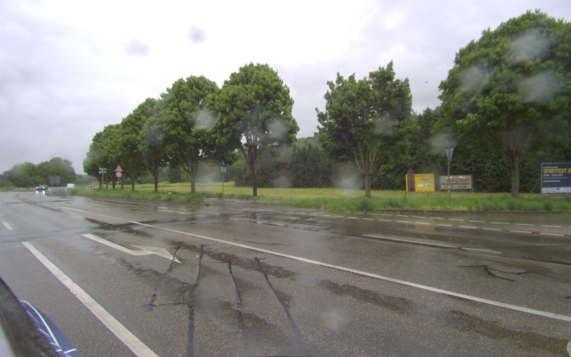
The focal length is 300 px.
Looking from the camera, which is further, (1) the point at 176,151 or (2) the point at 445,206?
(1) the point at 176,151

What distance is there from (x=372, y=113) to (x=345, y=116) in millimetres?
3172

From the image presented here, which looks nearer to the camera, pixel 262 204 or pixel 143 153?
pixel 262 204

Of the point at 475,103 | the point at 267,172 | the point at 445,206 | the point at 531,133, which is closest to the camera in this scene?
the point at 445,206

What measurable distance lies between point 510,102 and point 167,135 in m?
28.7

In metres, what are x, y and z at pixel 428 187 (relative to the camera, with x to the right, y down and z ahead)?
(11.09, 0.72, 22.28)

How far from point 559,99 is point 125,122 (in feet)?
128

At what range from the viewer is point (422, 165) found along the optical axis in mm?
42111

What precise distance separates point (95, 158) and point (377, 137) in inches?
1882

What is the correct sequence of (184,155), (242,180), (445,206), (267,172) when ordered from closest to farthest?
(445,206) < (184,155) < (267,172) < (242,180)

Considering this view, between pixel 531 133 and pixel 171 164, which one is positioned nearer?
pixel 531 133

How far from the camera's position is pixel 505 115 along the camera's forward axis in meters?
16.9

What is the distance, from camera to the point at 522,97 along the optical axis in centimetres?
1589

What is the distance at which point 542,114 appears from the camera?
16.2m

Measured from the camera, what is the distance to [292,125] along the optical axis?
2324 centimetres

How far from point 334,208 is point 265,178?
170ft

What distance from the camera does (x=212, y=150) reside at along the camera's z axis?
103ft

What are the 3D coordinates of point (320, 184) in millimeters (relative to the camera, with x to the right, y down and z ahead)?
(7253, 1172, 55296)

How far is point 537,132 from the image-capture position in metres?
21.9

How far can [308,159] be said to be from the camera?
195ft

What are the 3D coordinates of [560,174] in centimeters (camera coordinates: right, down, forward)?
(1982, -21, 2103)

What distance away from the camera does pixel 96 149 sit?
58.0 meters

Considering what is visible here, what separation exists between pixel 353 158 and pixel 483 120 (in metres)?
8.02
